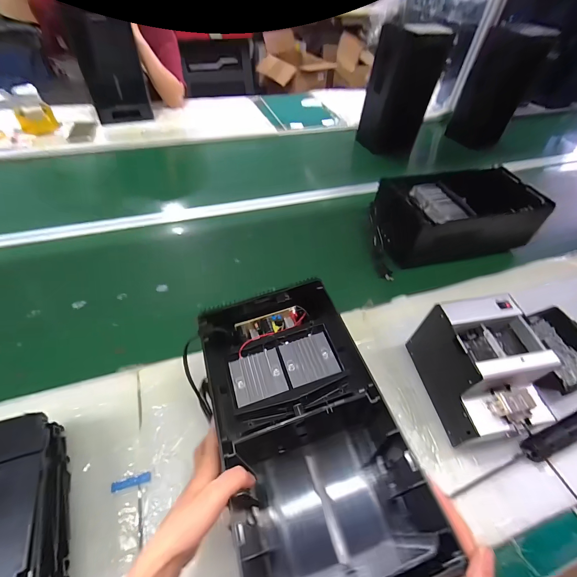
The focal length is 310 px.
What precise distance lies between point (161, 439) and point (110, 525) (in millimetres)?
108

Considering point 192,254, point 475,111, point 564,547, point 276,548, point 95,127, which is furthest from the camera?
point 475,111

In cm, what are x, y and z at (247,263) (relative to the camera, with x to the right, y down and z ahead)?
(-10.2, -6.2, 76.6)

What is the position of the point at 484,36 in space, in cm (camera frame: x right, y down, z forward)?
(72.9, -93.5, 113.4)

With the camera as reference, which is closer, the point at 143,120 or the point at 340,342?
the point at 340,342

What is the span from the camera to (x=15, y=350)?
55.9cm

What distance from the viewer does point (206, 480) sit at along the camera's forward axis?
1.023 ft

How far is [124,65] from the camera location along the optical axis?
1.125 meters

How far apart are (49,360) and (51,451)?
26.5 centimetres

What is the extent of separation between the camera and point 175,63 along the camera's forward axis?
4.195ft

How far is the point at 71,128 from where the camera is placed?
3.588 feet

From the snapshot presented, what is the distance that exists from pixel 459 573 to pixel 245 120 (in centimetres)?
137.1

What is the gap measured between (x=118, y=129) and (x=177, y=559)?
1.306 m

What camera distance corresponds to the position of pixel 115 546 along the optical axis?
0.374 metres

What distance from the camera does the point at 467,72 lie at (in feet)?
4.052

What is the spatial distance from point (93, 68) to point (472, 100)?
143.1cm

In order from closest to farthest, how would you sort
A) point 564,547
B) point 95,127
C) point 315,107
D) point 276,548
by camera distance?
point 276,548
point 564,547
point 95,127
point 315,107

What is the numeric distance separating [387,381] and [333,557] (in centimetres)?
25.9

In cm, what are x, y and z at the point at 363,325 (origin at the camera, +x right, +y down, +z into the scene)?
(14.8, 7.4, 60.6)

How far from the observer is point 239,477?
31.2 cm

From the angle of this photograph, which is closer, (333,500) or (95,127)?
(333,500)

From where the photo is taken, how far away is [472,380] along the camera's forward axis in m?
0.415
